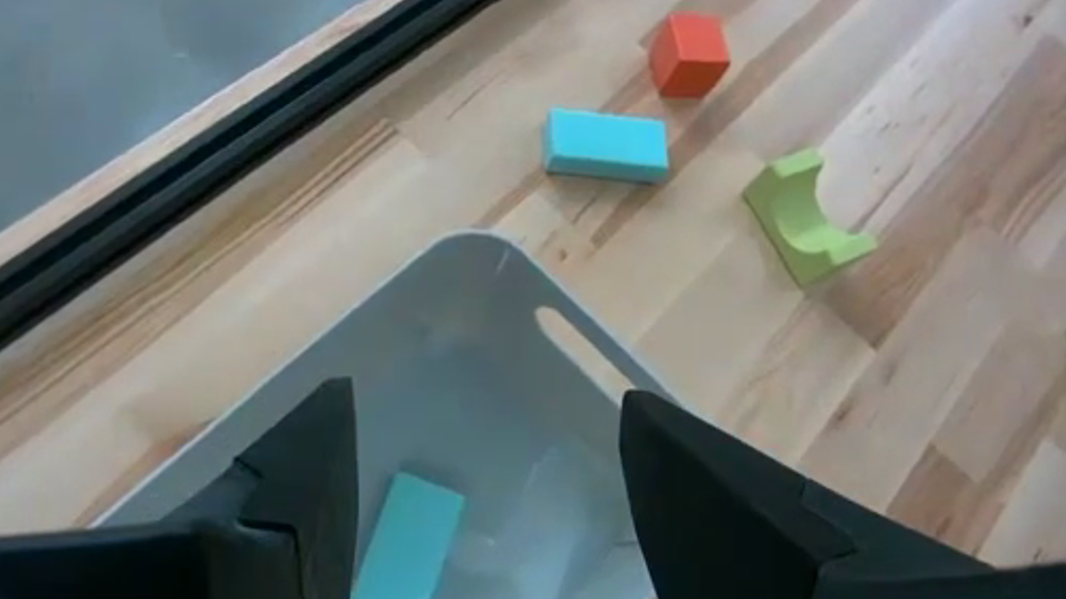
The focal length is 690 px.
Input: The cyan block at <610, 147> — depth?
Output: 34.5 centimetres
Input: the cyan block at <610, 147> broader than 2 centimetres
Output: Yep
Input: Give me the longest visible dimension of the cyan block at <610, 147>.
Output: 6.3 centimetres
